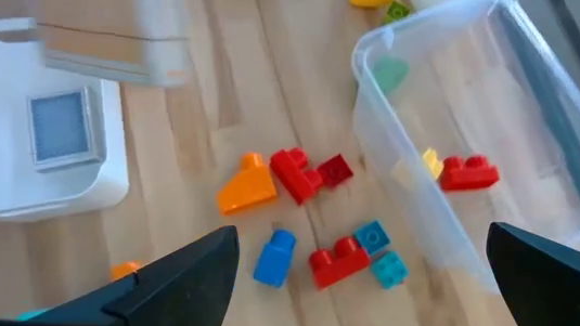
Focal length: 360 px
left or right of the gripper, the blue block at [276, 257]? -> left
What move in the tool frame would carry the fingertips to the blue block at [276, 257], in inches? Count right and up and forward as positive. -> (-3.0, -5.8, 8.9)
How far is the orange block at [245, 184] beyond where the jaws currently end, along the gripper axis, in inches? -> 10.6
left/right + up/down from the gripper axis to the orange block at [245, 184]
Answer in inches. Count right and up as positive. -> (-4.4, -3.2)
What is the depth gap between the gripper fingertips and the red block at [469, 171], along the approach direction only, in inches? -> 12.1
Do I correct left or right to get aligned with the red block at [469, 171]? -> right
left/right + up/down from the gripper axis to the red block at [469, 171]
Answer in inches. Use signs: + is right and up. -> (5.8, -3.1)
